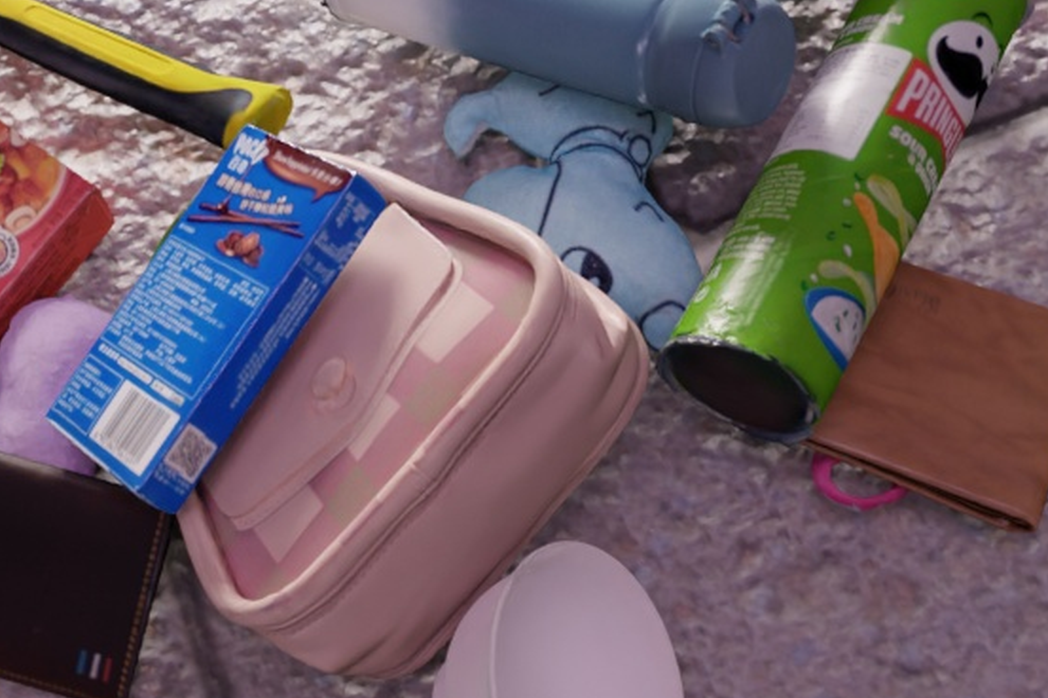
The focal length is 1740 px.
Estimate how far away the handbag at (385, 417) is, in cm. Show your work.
Opposite edges: (502, 217), (318, 671)
Actual size ≈ 20.9 cm
Apparent size = √((502 − 318)² + (671 − 217)²) = 490 px
Depth = focal length × actual size ÷ apparent size = 1740 × 20.9 ÷ 490 = 74.2 cm
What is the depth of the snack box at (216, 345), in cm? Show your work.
Opposite edges: (326, 161), (111, 479)
Actual size ≈ 16.1 cm
Apparent size = √((326 − 111)² + (479 − 161)²) = 384 px
Depth = focal length × actual size ÷ apparent size = 1740 × 16.1 ÷ 384 = 73.0 cm
